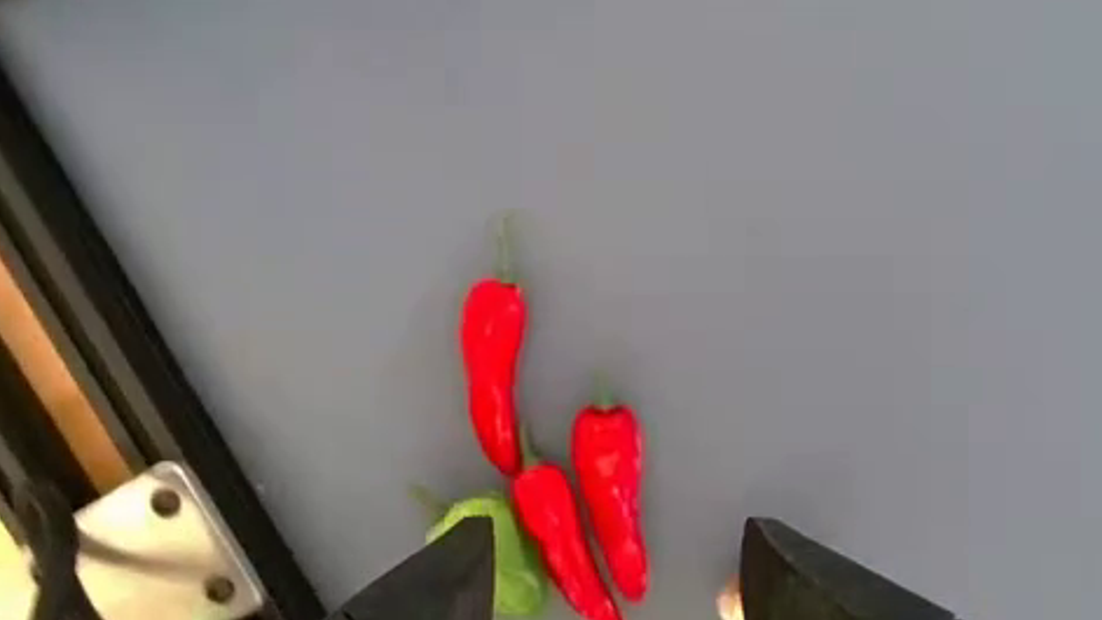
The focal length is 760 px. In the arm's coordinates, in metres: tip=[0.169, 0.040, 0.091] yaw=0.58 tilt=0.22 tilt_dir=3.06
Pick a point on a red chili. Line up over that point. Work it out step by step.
Red chili: at (604, 429)
Spot straight below the gripper: (631, 409)
Offset right in the image ≈ -0.007 m
Offset up in the image ≈ -0.005 m
Image right, in the arm's axes = (cos(yaw), sin(yaw)) = (cos(0.58), sin(0.58)) = (0.836, 0.548)
Image up, in the arm's axes = (-sin(yaw), cos(yaw)) = (-0.548, 0.836)
Move = offset right × image right + offset up × image up = -0.007 × (0.836, 0.548) + (-0.005) × (-0.548, 0.836) = (-0.003, -0.008) m
Goal = tip + move = (0.169, 0.040) + (-0.003, -0.008) = (0.166, 0.032) m
Length of the move = √((-0.003)² + (-0.008)²) = 0.009 m
Already lined up (within 0.02 m)? 0.009 < 0.02, so yes
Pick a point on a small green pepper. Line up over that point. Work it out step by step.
Small green pepper: at (515, 562)
Spot straight below the gripper: (631, 409)
Offset right in the image ≈ -0.033 m
Offset up in the image ≈ -0.047 m
Image right, in the arm's axes = (cos(yaw), sin(yaw)) = (cos(0.58), sin(0.58)) = (0.836, 0.548)
Image up, in the arm's axes = (-sin(yaw), cos(yaw)) = (-0.548, 0.836)
Move = offset right × image right + offset up × image up = -0.033 × (0.836, 0.548) + (-0.047) × (-0.548, 0.836) = (-0.002, -0.057) m
Goal = tip + move = (0.169, 0.040) + (-0.002, -0.057) = (0.167, -0.017) m
Length of the move = √((-0.002)² + (-0.057)²) = 0.057 m
Already lined up (within 0.02 m)? 0.057 ≥ 0.02, so no
